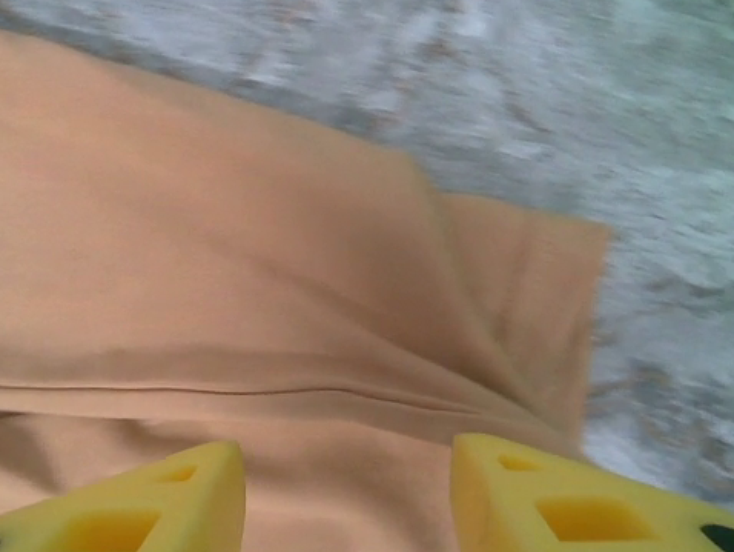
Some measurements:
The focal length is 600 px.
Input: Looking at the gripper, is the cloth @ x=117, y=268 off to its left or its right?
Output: left
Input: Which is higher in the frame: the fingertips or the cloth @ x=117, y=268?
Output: the cloth @ x=117, y=268
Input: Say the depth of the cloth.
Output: 15.0 centimetres
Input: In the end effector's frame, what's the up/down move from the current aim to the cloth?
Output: 0.1 centimetres up
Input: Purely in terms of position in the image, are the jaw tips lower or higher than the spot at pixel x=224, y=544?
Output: higher
